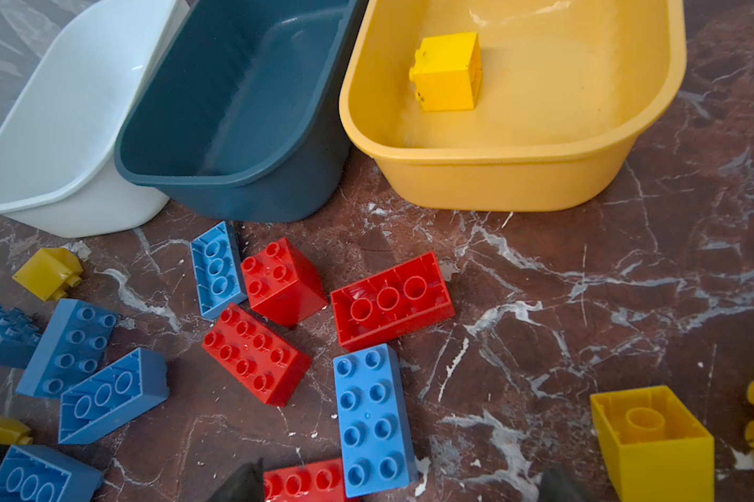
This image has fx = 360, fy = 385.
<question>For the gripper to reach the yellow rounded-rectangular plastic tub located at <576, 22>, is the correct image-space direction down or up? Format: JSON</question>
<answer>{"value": "up"}</answer>
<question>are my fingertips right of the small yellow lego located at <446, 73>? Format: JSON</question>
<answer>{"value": false}</answer>
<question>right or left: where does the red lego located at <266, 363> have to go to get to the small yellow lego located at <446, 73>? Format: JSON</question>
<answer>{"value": "right"}</answer>
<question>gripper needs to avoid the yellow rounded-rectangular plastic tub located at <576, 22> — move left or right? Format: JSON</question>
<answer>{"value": "left"}</answer>
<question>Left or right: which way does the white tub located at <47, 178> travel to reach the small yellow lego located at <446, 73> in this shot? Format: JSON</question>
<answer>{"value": "right"}</answer>
